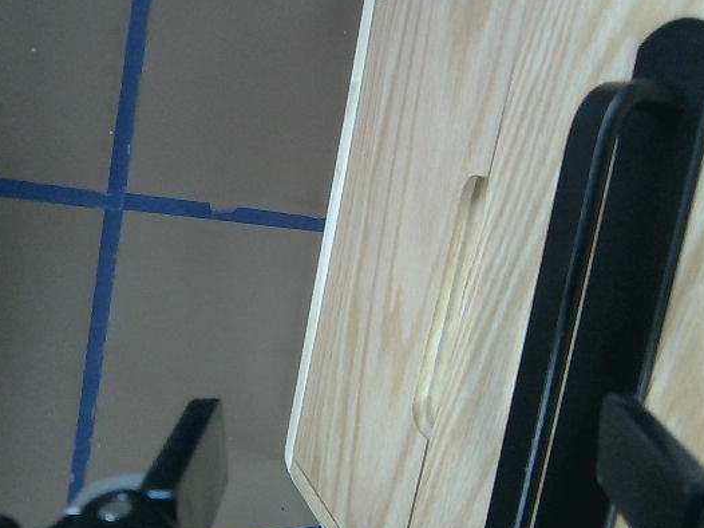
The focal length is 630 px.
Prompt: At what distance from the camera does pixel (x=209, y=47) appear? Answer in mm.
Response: approximately 355 millimetres

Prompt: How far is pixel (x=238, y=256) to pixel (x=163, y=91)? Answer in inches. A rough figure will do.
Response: approximately 4 inches

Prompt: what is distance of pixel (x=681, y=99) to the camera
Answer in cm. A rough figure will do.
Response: approximately 18 centimetres

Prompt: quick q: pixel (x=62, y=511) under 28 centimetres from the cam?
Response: no

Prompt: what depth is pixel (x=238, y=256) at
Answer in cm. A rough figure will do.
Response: approximately 39 centimetres

